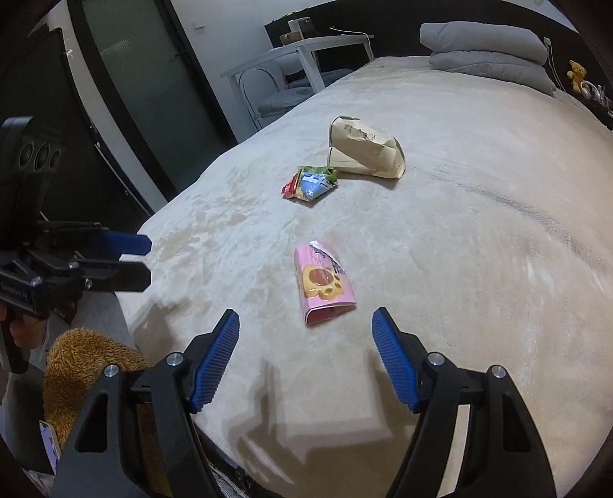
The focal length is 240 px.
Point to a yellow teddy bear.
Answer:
(576, 72)

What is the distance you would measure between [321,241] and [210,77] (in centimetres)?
174.1

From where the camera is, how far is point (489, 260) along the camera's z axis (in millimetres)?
153

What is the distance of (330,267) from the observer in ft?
0.602

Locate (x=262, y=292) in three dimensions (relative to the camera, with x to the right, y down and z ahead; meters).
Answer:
(-0.037, 0.035, 0.209)

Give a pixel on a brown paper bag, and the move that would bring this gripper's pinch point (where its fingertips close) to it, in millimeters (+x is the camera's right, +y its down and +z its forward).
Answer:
[366,149], offset (67, -150, 102)

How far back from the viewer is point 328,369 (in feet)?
0.502

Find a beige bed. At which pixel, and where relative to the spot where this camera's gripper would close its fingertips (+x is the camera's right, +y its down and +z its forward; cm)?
(459, 249), offset (13.3, -4.1, 4.1)

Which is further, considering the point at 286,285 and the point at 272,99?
the point at 272,99

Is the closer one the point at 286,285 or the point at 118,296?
the point at 286,285

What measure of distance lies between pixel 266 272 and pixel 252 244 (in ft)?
0.155

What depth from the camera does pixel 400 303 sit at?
165 millimetres

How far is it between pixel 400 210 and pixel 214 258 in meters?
0.210

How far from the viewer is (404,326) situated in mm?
153

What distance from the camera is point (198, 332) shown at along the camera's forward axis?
20.5 centimetres

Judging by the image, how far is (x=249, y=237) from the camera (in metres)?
0.265

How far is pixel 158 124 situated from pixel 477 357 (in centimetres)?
166.9

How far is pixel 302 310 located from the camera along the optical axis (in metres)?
0.188

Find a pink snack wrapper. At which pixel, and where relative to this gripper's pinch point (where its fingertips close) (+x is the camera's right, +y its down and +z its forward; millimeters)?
(323, 283), offset (14, -15, 43)

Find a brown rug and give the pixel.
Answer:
[84,367]

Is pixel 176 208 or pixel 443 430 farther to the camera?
pixel 176 208

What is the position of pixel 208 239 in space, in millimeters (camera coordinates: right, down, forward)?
(-123, -20, 289)
